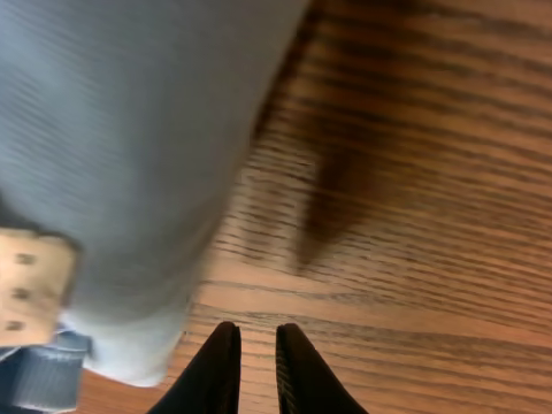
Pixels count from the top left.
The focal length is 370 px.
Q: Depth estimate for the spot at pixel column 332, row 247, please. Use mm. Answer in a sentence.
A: The camera is separated from the spot at pixel column 332, row 247 by 101 mm.
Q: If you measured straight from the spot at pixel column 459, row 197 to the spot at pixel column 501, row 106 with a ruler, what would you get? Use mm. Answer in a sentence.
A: The distance from the spot at pixel column 459, row 197 to the spot at pixel column 501, row 106 is 22 mm.
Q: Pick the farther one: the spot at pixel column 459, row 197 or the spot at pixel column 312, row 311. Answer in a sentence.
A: Of the spot at pixel column 459, row 197 and the spot at pixel column 312, row 311, the one sitting further away is the spot at pixel column 312, row 311.
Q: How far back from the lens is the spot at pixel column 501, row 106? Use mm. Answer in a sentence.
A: From the look of it, the spot at pixel column 501, row 106 is 75 mm from the camera.
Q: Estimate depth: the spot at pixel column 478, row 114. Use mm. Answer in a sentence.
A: Relative to the camera, the spot at pixel column 478, row 114 sits at a depth of 76 mm.
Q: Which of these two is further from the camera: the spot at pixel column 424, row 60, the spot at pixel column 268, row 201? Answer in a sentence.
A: Of the spot at pixel column 424, row 60 and the spot at pixel column 268, row 201, the more distant from the viewpoint is the spot at pixel column 268, row 201.
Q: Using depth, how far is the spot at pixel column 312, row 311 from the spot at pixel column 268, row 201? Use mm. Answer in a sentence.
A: Going straight from the spot at pixel column 312, row 311 to the spot at pixel column 268, row 201 covers 42 mm.
